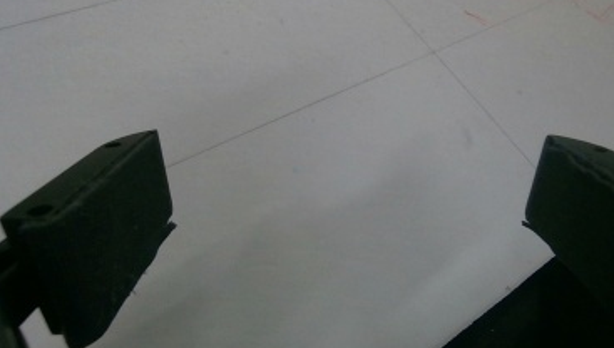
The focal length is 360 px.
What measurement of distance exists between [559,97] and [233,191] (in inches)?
6.64

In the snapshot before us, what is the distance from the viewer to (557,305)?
130mm

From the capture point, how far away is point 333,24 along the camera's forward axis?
0.18m

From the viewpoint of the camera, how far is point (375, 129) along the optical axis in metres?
0.16

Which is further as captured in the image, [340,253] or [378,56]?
[378,56]

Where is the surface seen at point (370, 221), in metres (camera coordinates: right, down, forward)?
(0.025, 0.018, 0.138)

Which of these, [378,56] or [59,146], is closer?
[59,146]

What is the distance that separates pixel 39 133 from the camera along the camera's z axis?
0.14 meters

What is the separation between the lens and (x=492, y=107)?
17.1 centimetres

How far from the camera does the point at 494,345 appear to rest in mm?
122

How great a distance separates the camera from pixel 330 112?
159 millimetres

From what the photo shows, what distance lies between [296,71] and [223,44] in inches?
1.42

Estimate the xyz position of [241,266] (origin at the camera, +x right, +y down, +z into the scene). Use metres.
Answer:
(-0.022, 0.032, 0.126)

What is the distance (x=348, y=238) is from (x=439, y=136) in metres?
0.07

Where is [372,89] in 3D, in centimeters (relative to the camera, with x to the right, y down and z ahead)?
(3.0, -3.9, 16.7)

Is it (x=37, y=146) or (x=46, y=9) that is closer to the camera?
(x=37, y=146)

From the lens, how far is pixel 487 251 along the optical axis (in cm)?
13.8

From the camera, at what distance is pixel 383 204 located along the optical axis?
142 mm

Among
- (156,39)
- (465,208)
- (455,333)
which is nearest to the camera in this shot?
(455,333)

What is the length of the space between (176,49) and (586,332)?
20.1 cm

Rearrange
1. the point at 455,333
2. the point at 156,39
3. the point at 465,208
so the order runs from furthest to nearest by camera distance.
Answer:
the point at 156,39
the point at 465,208
the point at 455,333

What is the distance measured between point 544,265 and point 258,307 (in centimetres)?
11.2

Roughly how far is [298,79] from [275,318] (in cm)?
10.1
